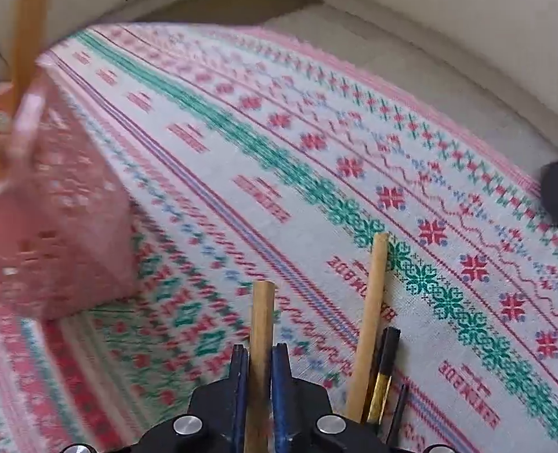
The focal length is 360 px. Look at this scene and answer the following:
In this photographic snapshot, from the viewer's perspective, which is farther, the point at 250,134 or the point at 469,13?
the point at 469,13

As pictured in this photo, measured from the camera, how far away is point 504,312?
144 mm

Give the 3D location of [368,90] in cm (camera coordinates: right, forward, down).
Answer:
(6.1, 23.0, -9.5)

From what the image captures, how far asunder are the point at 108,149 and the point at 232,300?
0.145 m

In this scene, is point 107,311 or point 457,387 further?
point 107,311

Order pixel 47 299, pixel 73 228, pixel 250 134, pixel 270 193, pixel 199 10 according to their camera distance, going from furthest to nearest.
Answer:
pixel 199 10, pixel 250 134, pixel 270 193, pixel 47 299, pixel 73 228

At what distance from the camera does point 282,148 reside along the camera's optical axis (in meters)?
0.206

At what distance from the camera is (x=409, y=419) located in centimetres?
12.4

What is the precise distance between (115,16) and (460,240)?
1.133 m

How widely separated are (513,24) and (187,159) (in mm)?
601

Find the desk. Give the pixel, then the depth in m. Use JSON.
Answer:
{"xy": [464, 213], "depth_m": 0.173}

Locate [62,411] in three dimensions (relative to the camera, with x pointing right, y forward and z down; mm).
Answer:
(-106, 134, 87)

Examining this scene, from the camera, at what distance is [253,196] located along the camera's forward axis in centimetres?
18.8

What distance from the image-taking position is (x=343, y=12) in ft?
2.712

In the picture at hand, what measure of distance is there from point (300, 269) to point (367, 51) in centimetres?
70.7

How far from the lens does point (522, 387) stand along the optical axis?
0.123 m

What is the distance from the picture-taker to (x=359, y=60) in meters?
0.689

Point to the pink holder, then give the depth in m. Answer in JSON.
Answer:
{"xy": [42, 233], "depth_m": 0.104}

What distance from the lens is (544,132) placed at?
538mm
